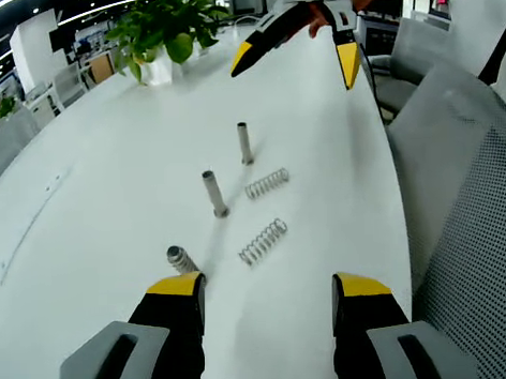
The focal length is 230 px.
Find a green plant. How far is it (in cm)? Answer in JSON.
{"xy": [172, 21], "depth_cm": 44.9}
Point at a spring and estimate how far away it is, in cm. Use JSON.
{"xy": [257, 248], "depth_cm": 21.0}
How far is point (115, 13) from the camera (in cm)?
379.8
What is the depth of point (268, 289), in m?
0.181
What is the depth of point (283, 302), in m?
0.171
